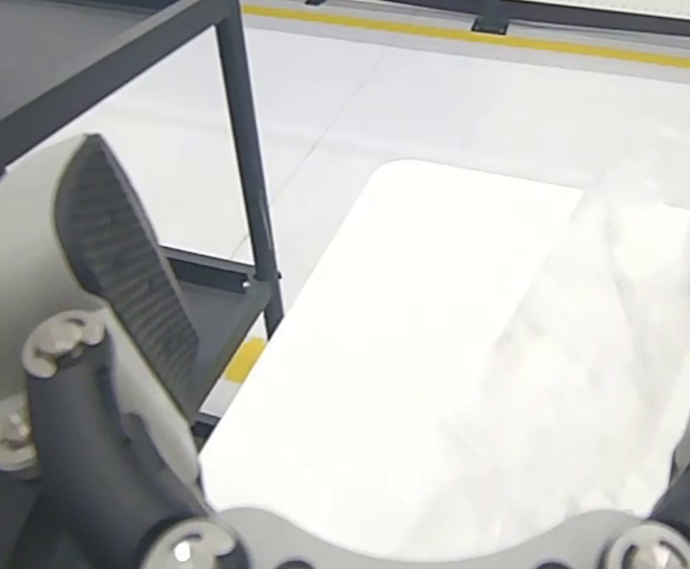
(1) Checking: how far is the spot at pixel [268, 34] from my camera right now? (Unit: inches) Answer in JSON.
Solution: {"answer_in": 88.5}
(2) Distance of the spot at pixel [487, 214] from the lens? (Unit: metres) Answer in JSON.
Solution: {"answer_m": 0.448}
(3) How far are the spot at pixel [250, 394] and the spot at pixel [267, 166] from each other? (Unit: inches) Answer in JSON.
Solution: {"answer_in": 51.8}
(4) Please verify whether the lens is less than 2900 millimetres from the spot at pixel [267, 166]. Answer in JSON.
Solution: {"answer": true}
